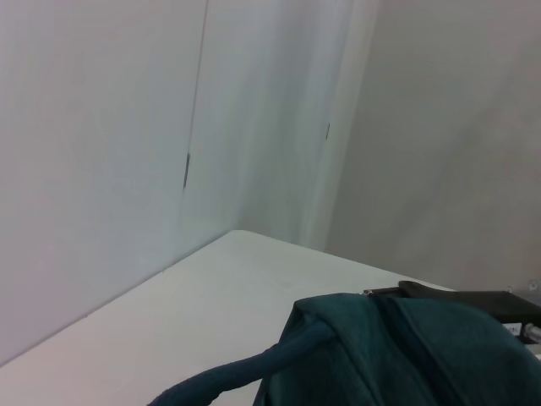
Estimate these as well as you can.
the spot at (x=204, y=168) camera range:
26.7 inches.
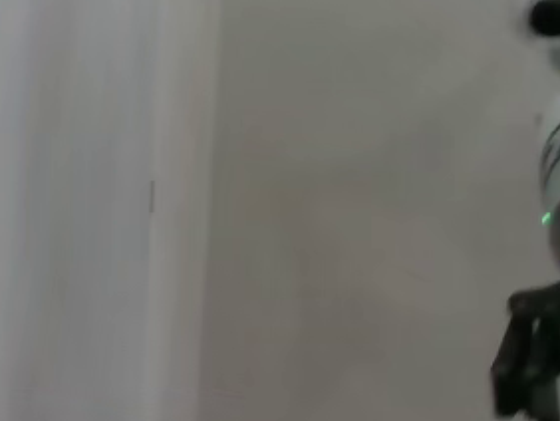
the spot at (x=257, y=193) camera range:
69.2 inches.
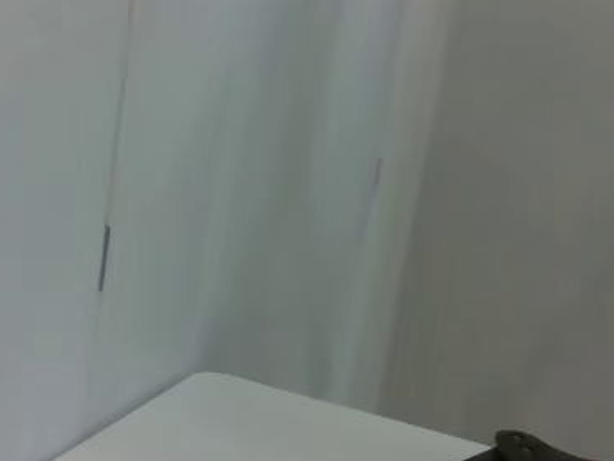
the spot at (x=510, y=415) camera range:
66.7 inches.
